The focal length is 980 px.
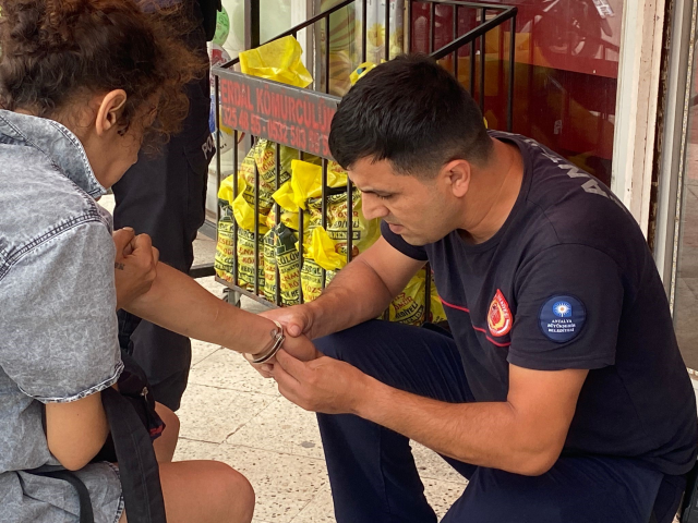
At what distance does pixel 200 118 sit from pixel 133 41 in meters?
1.29

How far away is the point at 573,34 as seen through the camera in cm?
344

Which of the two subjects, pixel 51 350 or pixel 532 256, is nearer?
pixel 51 350

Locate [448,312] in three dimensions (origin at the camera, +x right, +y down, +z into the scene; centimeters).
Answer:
(23, 12, 229)

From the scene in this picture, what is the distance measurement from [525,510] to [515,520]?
28mm

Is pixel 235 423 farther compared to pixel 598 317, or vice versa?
pixel 235 423

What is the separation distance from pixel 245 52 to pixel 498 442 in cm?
218

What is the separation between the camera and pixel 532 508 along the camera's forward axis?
1.93m

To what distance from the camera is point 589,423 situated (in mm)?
2025

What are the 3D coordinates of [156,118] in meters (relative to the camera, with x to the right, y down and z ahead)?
(-0.37, -0.28, 1.90)

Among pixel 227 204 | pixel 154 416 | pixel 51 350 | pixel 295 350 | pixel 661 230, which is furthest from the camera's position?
pixel 227 204

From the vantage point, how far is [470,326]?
2.22 metres

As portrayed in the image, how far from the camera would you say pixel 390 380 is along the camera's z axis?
7.84 feet

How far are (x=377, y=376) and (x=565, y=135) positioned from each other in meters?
1.60

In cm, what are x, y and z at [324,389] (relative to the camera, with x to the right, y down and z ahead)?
(-5, 26, 202)

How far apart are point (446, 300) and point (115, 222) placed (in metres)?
1.19

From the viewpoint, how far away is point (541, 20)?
140 inches

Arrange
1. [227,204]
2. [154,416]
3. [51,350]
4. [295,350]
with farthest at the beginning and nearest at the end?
[227,204], [295,350], [154,416], [51,350]

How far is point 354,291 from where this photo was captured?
2.45 meters

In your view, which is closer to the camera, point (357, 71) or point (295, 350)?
point (295, 350)

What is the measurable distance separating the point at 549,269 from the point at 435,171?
1.03 ft

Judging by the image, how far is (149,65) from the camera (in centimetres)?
169

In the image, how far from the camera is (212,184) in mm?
5289
